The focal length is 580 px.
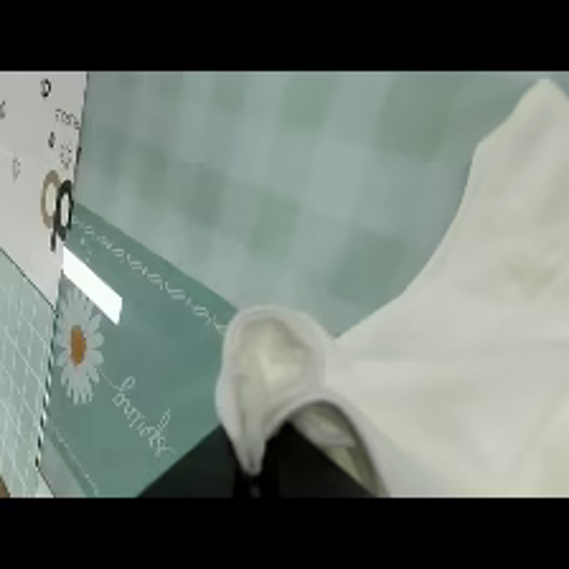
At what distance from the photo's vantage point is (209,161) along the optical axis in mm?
421

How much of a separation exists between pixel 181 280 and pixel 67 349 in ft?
0.82

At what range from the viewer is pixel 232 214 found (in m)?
0.40

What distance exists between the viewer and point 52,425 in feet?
2.25

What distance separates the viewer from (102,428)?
22.51 inches

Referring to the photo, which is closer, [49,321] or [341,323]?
[341,323]

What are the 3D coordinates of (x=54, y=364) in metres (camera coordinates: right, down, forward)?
(-0.225, 0.057, 0.682)

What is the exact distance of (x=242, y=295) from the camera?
395mm

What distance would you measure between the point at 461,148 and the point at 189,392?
27.2cm

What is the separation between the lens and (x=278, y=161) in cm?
36.1

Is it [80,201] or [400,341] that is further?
[80,201]

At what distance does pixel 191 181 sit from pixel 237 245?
0.08 metres

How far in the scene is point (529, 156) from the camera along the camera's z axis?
0.779ft

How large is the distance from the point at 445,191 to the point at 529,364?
3.40 inches

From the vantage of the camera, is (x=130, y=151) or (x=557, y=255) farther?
(x=130, y=151)

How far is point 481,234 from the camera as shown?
25.3cm

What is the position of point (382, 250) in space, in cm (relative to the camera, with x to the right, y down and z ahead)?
(6.9, -3.4, 29.9)

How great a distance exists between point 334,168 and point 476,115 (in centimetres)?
8.6

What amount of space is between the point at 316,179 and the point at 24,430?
0.60 metres

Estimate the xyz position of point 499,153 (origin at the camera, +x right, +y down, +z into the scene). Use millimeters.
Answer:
(106, -69, 246)

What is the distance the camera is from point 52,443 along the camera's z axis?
2.232ft

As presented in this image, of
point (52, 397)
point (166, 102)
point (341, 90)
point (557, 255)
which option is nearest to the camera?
point (557, 255)

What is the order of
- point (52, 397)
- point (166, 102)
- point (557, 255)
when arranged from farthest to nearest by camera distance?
point (52, 397) > point (166, 102) > point (557, 255)
